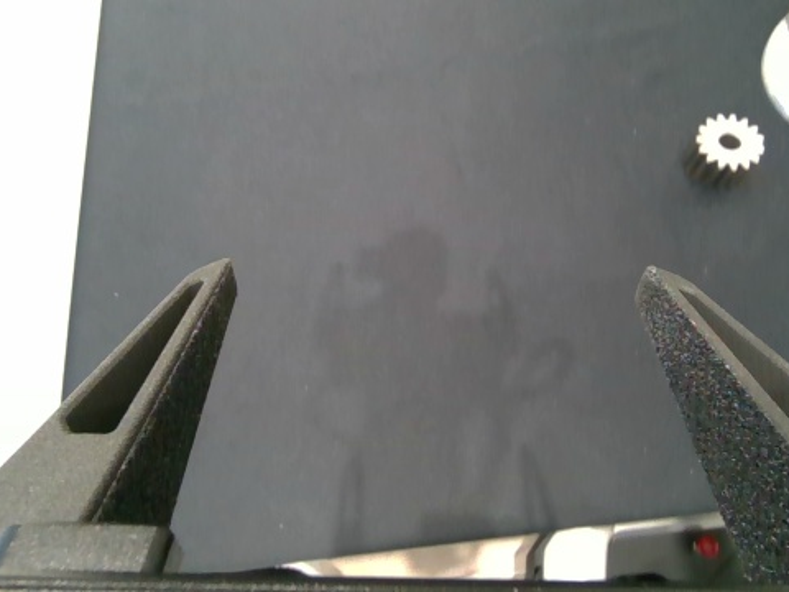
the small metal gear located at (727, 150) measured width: 0.041 metres
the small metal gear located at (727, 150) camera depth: 0.365 metres
